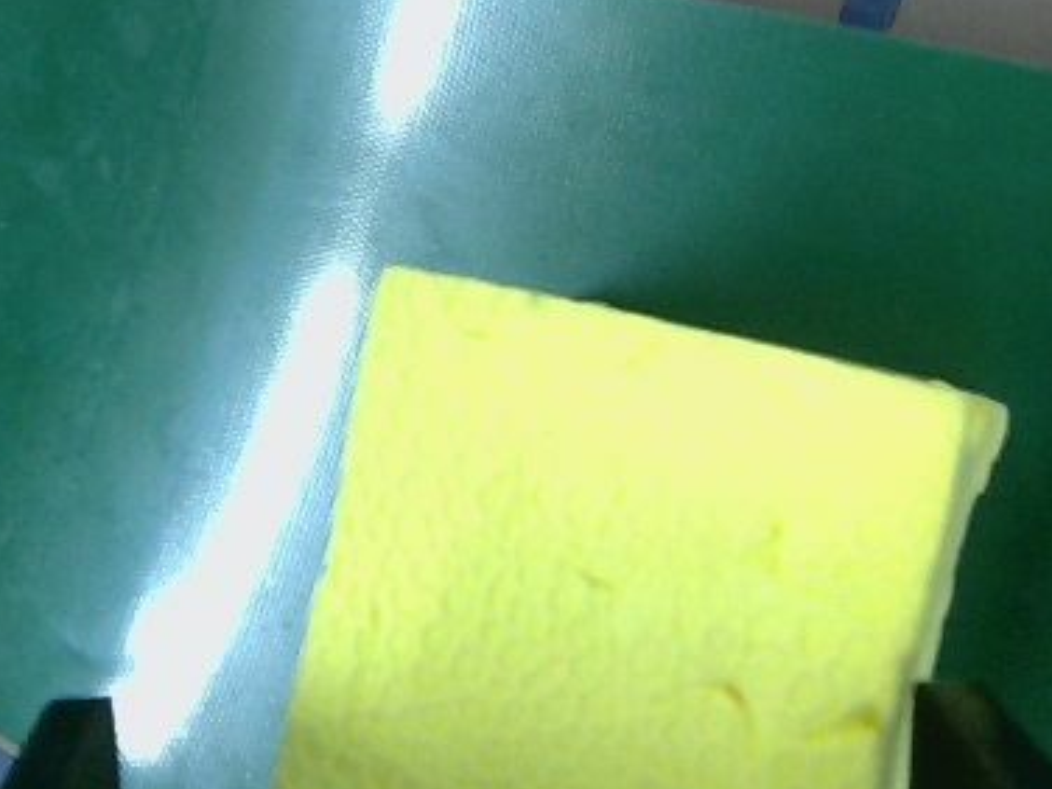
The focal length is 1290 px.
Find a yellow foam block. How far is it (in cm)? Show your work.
Pixel: (628, 616)
Edge pixels: (327, 560), (910, 693)
Size in pixels = √((910 − 327)² + (693 − 560)²) = 598 px
Physical size ≈ 6.4 cm
Depth = focal length × physical size ÷ size in pixels = 1290 × 6.4 ÷ 598 = 13.8 cm
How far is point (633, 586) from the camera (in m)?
0.14
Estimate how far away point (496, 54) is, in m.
0.20
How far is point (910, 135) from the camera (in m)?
0.17
